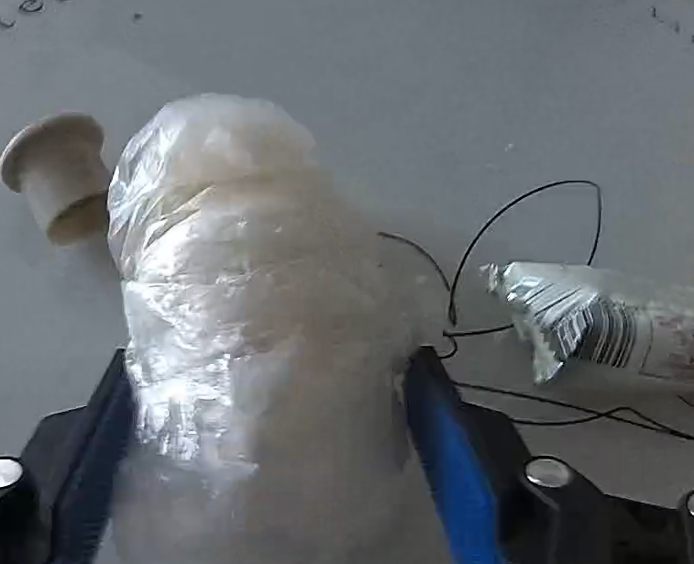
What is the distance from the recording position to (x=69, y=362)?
0.127 meters

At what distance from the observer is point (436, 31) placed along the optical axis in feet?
0.749

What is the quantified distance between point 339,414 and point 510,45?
0.672 ft

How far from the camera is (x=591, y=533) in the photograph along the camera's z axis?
0.068m

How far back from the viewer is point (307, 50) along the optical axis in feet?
0.672

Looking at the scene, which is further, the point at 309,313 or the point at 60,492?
the point at 309,313

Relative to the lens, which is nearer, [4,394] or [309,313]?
[309,313]

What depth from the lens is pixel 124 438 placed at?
9.3 cm

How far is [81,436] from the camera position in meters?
0.082

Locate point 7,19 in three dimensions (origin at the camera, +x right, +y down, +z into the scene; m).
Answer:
(-0.140, -0.109, 0.187)

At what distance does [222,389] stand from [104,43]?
6.39 inches

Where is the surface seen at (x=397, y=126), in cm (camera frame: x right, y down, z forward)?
(1.8, -5.4, 19.2)

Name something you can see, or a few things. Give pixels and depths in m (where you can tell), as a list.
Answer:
- silver snack wrapper (666,337): 0.129 m
- crumpled clear plastic bag (247,285)
- beige spool (59,179): 0.127 m

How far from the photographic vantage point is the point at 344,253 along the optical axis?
0.350 ft

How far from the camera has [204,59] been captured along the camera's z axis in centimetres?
19.2

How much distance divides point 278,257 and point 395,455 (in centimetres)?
4.4

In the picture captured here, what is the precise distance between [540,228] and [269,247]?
111mm

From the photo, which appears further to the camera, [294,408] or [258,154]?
[258,154]
